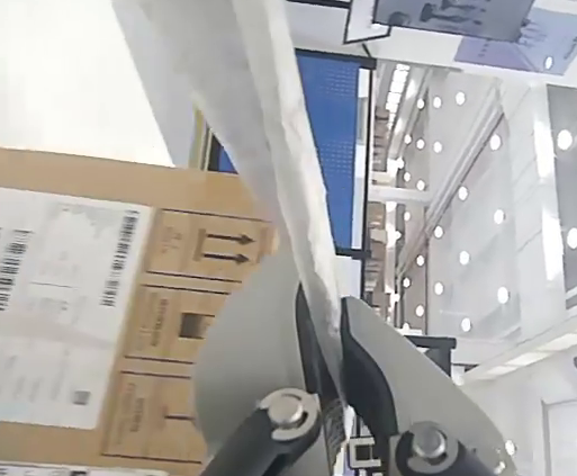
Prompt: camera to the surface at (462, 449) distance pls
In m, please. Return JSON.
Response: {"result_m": 0.08}

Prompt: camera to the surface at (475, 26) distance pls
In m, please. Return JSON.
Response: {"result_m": 3.12}

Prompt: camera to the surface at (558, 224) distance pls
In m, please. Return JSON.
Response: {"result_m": 5.31}

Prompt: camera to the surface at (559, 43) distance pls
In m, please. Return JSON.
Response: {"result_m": 3.66}

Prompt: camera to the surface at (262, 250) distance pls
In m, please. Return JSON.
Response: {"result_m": 0.25}

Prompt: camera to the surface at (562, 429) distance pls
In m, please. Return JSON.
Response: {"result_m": 5.00}

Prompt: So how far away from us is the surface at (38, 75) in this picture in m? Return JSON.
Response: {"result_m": 0.36}

